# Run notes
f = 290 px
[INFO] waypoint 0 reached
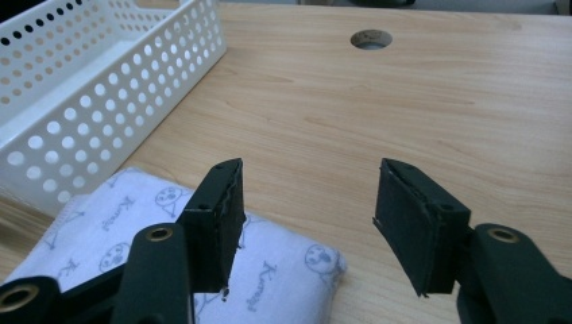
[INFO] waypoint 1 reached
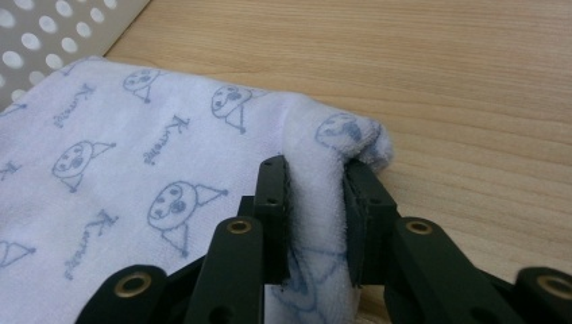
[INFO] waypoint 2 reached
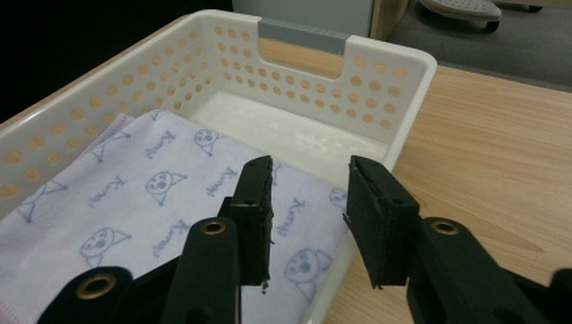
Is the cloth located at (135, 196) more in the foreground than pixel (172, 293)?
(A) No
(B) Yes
A
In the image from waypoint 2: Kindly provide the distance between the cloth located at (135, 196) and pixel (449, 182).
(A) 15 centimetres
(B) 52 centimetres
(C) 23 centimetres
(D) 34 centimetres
C
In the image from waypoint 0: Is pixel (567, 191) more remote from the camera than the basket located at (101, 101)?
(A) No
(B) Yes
A
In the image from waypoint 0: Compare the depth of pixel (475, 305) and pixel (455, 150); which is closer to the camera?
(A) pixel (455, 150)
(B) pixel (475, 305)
B
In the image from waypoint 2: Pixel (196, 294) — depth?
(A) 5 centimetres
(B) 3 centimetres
A
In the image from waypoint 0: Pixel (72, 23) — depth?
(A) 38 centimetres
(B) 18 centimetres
A
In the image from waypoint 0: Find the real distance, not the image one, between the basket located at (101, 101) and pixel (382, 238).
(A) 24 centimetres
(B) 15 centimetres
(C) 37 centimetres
A
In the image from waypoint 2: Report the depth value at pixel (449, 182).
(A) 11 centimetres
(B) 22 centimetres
B
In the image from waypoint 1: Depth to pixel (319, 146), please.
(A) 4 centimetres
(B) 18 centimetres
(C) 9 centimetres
C
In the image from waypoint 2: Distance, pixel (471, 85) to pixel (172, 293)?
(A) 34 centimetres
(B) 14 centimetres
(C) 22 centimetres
A
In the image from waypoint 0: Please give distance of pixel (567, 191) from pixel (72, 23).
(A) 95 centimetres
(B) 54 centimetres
B
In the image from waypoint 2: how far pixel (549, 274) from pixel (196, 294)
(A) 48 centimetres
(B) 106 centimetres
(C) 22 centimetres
C
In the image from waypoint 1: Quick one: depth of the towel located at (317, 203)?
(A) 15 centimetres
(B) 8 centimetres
B
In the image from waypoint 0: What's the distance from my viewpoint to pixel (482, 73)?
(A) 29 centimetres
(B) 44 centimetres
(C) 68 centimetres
A
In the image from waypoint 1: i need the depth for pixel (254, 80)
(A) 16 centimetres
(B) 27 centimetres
A
